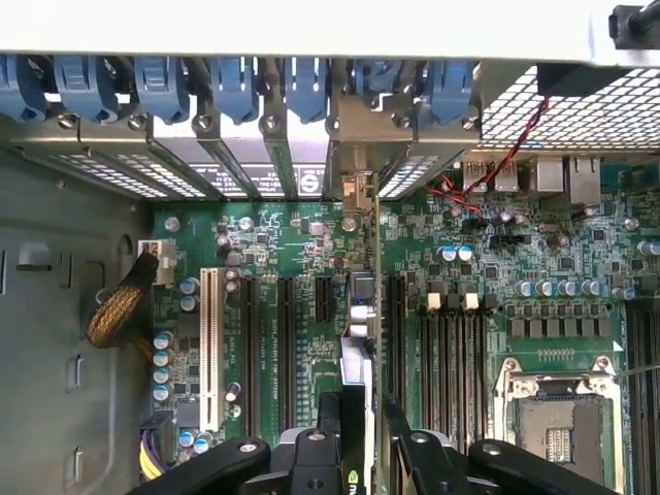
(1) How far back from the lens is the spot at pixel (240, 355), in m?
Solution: The depth is 0.227 m.
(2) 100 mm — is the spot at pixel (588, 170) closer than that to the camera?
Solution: No.
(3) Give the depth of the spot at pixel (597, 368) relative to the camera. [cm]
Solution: I'd estimate 23.7 cm.
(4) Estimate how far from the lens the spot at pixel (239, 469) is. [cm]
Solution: That's 8.6 cm.
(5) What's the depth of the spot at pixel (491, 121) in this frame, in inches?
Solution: The camera is 6.5 in from the spot at pixel (491, 121).
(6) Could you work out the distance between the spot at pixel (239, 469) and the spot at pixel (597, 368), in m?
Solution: I get 0.234 m.
